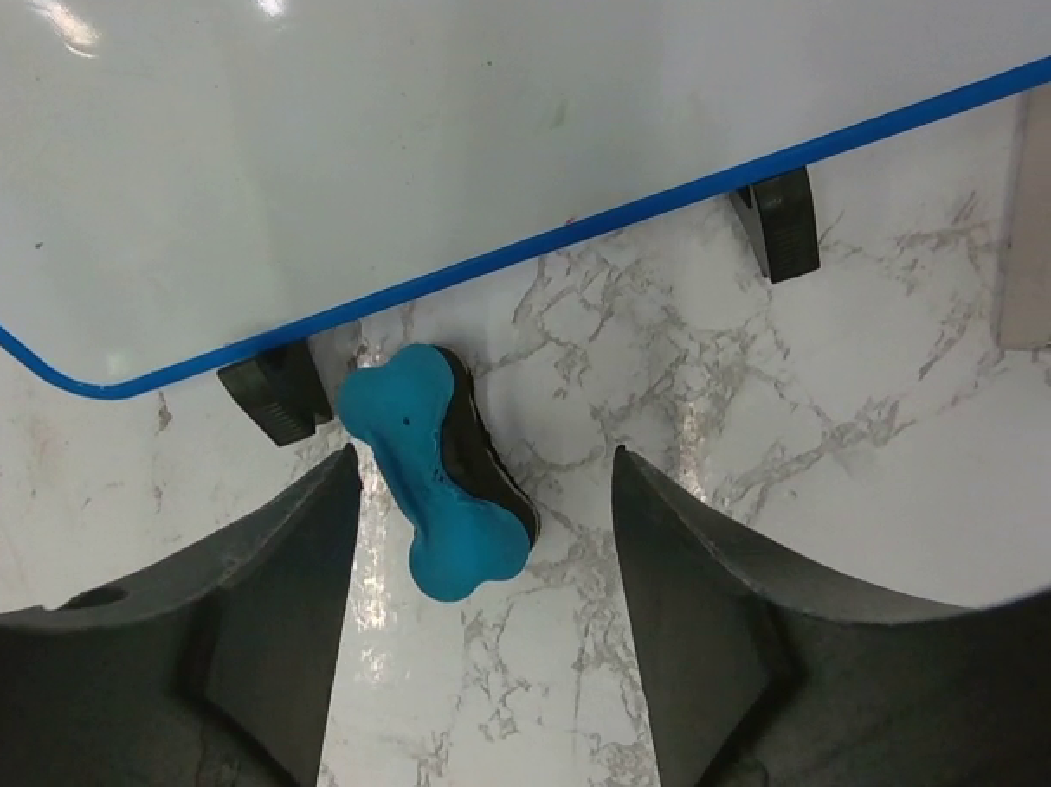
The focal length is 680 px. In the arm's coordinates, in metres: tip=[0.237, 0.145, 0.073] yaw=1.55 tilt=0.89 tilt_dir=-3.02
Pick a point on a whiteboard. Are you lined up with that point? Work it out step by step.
Whiteboard: pixel (213, 159)
Going straight down, the gripper lands at: (523, 441)
Offset right in the image ≈ -0.085 m
Offset up in the image ≈ 0.083 m
Image right, in the arm's axes = (cos(yaw), sin(yaw)) = (cos(1.55), sin(1.55)) = (0.021, 1.000)
Image up, in the arm's axes = (-sin(yaw), cos(yaw)) = (-1.000, 0.021)
Move = offset right × image right + offset up × image up = -0.085 × (0.021, 1.000) + 0.083 × (-1.000, 0.021) = (-0.085, -0.083) m
Goal = tip + move = (0.237, 0.145) + (-0.085, -0.083) = (0.152, 0.062) m
Length of the move = √((-0.085)² + (-0.083)²) = 0.119 m
Lined up (within 0.02 m)? 0.119 ≥ 0.02, so no
